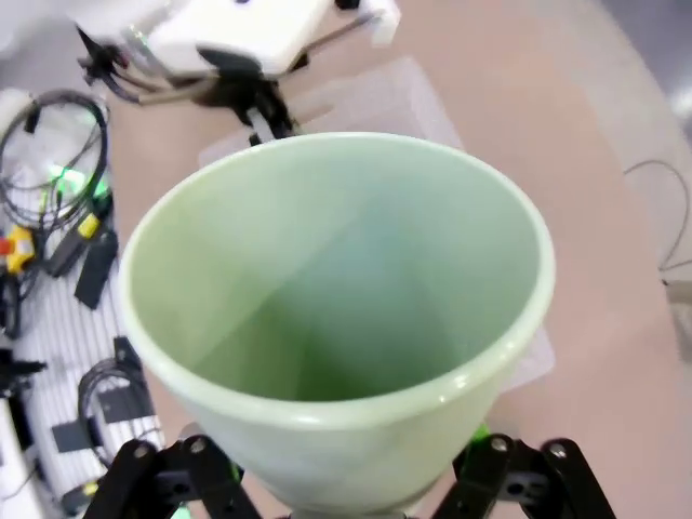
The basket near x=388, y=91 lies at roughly 15.7 in from the camera.
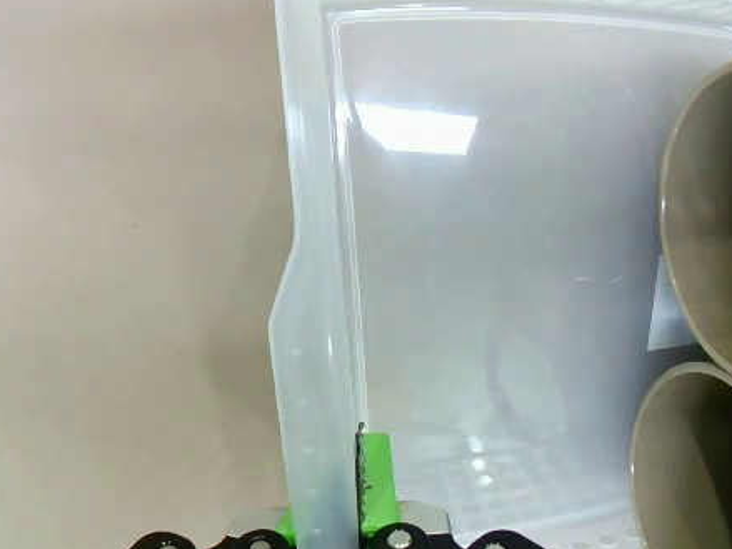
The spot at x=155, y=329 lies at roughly 7.7 in from the camera.
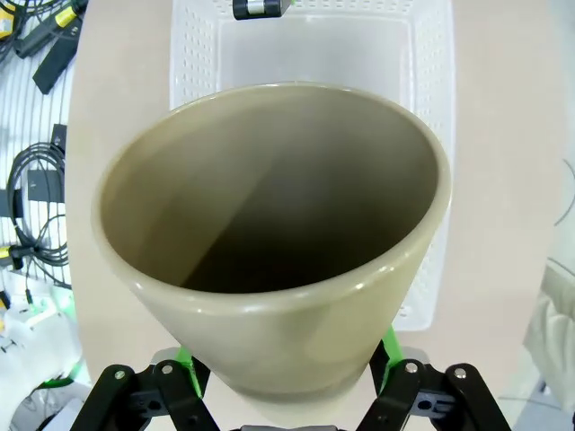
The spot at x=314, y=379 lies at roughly 3.2 in from the camera.
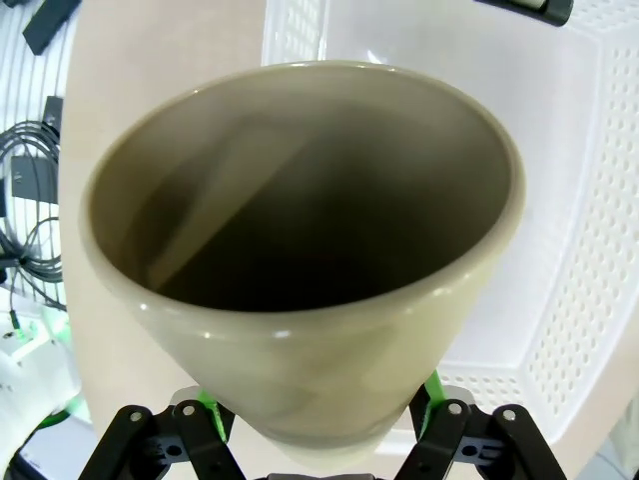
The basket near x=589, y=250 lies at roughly 7.8 in from the camera.
